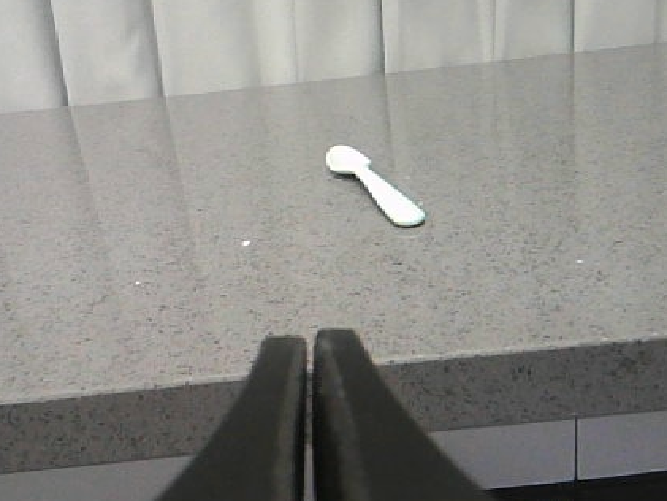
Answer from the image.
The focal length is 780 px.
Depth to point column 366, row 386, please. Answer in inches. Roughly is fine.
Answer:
4 in.
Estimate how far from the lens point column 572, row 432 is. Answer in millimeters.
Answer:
399 mm.
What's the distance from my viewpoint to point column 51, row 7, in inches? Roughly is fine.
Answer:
36 in.
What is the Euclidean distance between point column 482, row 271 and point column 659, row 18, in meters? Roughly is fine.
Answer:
0.67 m.
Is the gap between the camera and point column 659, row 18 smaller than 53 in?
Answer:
Yes.
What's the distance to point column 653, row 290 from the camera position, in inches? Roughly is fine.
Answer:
16 in.
